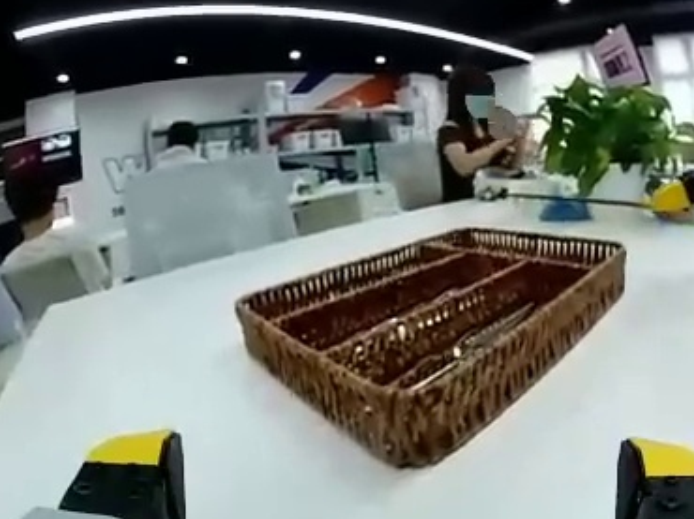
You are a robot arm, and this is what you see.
How do pixel (548, 156) and pixel (308, 118) compare, which is closer to the camera?
1: pixel (308, 118) 2: pixel (548, 156)
=> 2
depth of pixel (100, 178)
1: 217 cm 2: 452 cm 3: 104 cm
=> 2
Verify: pixel (619, 109) has smaller depth from the camera than pixel (109, 501).
1: No 2: Yes
=> 1
Is distance camera to pixel (175, 291) smaller than 30 cm?
1: No 2: Yes
=> 1
How far is pixel (693, 100) from where the picture was taken?
1: 446 cm 2: 212 cm 3: 308 cm
=> 3
How long would a straight line from pixel (308, 118) to pixel (175, 291) be?
1: 556 cm 2: 1286 cm 3: 845 cm
=> 1
